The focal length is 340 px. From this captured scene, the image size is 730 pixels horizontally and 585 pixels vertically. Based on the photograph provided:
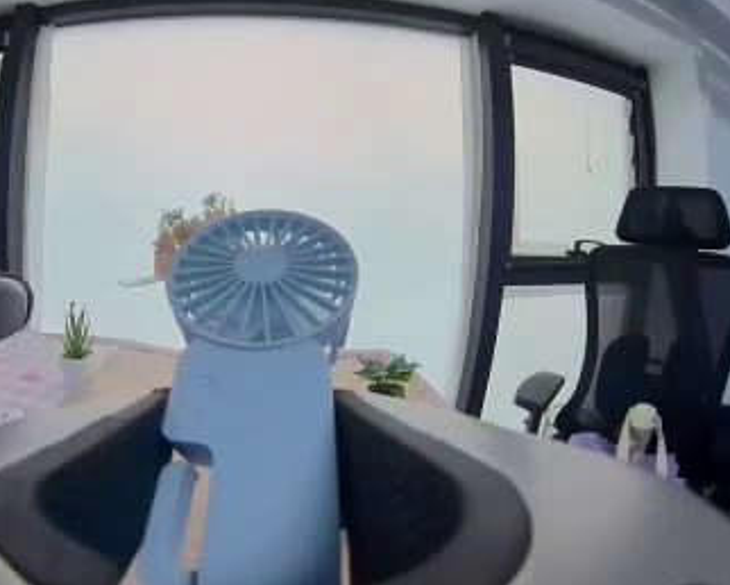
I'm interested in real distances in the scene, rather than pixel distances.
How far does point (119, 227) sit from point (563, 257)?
5.578ft

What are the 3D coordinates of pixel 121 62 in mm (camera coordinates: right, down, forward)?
(-791, -783, 790)

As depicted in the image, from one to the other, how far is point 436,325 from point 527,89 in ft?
3.175

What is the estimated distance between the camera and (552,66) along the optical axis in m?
1.199

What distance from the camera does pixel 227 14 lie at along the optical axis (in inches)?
33.90

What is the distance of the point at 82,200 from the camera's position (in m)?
0.867

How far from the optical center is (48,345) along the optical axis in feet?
1.760

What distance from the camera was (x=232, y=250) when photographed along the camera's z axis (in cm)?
11.2

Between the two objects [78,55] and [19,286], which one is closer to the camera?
[19,286]

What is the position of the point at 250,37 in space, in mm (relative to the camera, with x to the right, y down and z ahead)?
(-340, -864, 914)

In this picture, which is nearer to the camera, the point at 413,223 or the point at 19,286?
the point at 19,286

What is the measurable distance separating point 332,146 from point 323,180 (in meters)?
0.121

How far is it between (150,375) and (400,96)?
3.786ft

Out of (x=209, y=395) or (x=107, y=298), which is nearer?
(x=209, y=395)

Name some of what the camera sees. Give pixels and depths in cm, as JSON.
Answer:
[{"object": "fan", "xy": [261, 325], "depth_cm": 10.2}]

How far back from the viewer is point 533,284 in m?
1.361

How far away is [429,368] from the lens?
1383mm

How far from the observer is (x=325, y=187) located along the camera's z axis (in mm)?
1112
